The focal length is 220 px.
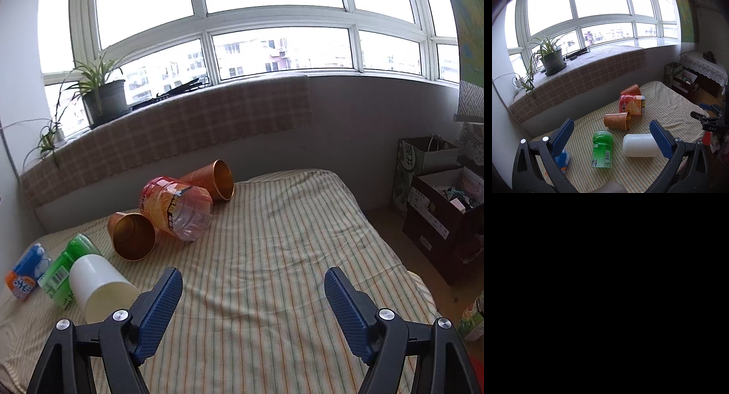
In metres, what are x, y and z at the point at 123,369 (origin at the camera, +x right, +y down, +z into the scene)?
(-0.036, 0.049, 0.043)

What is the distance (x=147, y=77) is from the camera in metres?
1.054

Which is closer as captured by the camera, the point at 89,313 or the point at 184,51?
the point at 89,313

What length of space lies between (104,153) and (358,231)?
56.6 cm

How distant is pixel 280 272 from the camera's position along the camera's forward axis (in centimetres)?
23.2

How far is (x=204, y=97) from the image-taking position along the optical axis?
1.458 feet

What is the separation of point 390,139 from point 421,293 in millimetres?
517

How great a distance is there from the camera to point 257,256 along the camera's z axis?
0.258m

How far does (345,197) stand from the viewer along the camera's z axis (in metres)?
0.326

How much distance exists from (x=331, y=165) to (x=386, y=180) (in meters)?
0.226

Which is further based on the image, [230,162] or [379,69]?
[379,69]

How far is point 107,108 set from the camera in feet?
1.681

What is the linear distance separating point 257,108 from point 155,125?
0.233 m

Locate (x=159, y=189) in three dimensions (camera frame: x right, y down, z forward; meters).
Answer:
(-0.119, -0.012, 0.303)

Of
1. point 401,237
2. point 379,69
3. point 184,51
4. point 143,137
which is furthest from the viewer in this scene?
point 379,69

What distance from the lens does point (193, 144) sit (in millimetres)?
492

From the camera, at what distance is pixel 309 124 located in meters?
0.478

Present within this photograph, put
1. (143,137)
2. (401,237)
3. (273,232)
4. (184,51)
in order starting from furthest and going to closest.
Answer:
(184,51) → (401,237) → (143,137) → (273,232)

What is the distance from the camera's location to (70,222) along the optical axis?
545mm

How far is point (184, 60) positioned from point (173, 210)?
1110 millimetres

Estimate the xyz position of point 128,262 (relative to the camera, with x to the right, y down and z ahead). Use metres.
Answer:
(-0.176, 0.097, 0.299)

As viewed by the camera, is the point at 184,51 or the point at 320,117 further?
the point at 184,51

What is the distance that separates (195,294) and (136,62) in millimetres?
1289
